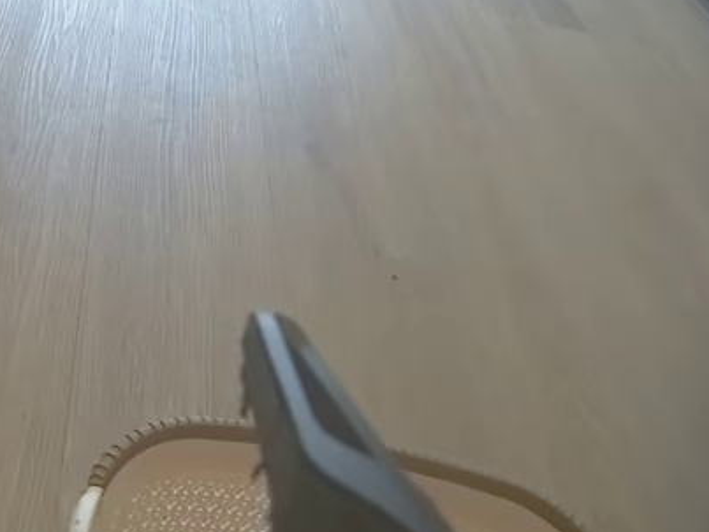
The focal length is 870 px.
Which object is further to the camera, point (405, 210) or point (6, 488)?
point (405, 210)

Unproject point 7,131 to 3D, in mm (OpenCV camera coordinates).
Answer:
(-358, -142, 852)

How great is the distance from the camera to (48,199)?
2.624 feet

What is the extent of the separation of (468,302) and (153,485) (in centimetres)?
47.7

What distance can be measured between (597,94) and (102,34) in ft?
2.267

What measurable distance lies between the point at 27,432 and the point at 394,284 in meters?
0.399

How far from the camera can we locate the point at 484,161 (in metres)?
1.101

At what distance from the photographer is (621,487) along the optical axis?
799 millimetres

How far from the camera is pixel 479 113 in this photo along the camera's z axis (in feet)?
3.869

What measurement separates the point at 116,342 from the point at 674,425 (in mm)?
503

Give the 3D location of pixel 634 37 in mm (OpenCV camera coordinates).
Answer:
(418, -356, 1500)

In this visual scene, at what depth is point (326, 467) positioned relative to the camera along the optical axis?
84 mm

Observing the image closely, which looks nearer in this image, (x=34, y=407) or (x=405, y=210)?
(x=34, y=407)

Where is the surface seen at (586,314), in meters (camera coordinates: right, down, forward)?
(0.218, 0.047, 0.952)

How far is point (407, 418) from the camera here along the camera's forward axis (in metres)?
0.767

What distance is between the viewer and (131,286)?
0.761 meters

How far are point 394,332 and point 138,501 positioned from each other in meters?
0.390

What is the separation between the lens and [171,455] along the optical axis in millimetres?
479

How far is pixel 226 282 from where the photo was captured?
2.645ft

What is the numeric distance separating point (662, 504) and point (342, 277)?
319 mm
